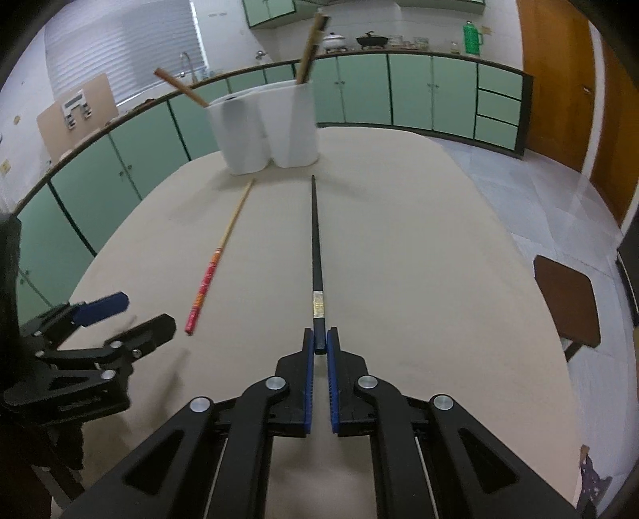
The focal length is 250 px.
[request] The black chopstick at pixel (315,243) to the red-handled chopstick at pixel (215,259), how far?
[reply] approx 0.095 m
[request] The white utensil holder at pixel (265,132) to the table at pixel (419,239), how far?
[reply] approx 0.249 m
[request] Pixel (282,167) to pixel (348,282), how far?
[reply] approx 0.238 m
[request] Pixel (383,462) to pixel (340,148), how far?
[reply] approx 0.392 m
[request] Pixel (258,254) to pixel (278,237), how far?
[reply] approx 0.025 m
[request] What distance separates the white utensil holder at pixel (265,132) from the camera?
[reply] 0.292 m.
